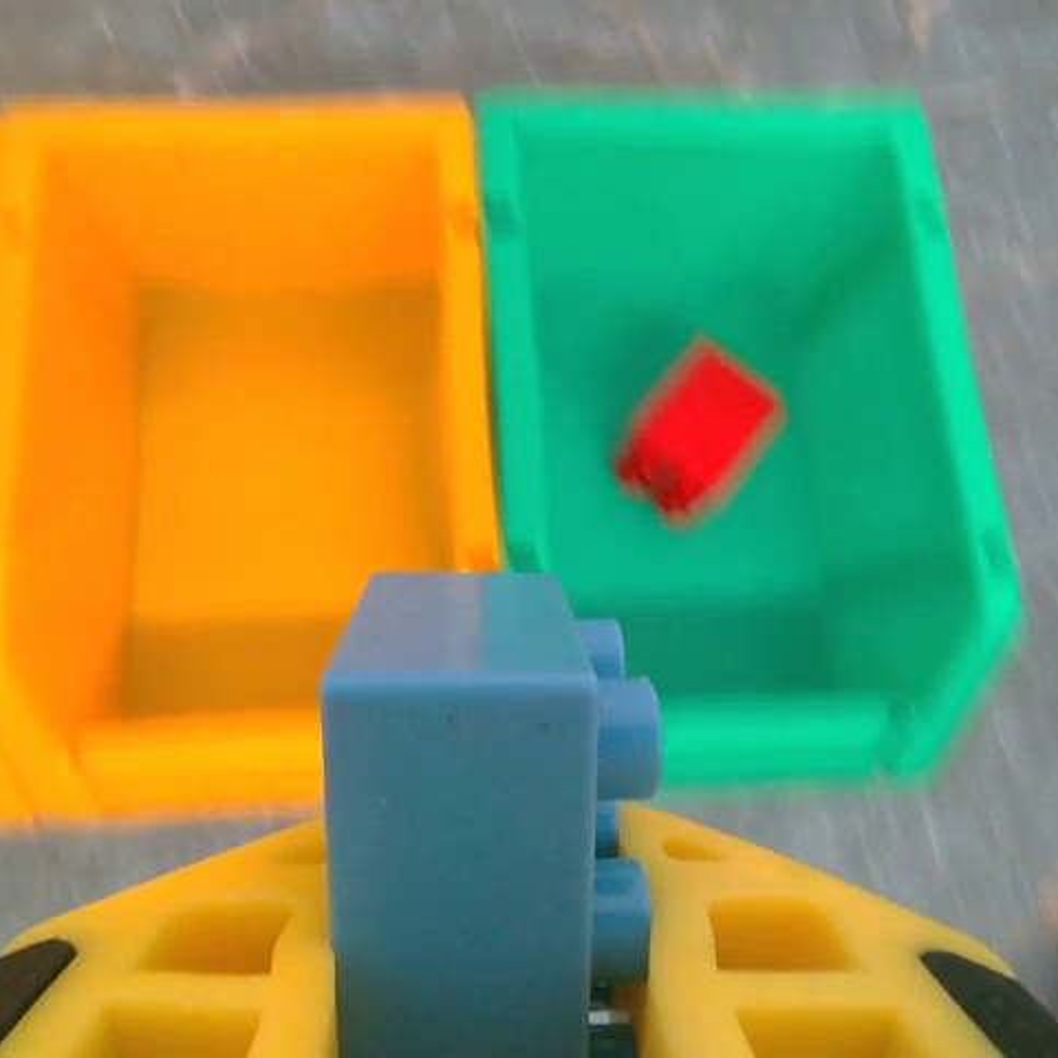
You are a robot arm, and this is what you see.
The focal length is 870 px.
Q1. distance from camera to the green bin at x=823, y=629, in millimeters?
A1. approximately 273 millimeters

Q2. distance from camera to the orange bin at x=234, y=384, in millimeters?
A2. approximately 285 millimeters

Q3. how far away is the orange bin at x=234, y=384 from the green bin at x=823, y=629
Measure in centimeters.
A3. approximately 20.6 centimeters

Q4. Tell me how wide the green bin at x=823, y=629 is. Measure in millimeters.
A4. approximately 120 millimeters

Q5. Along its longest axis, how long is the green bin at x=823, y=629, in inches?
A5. approximately 7.2 inches

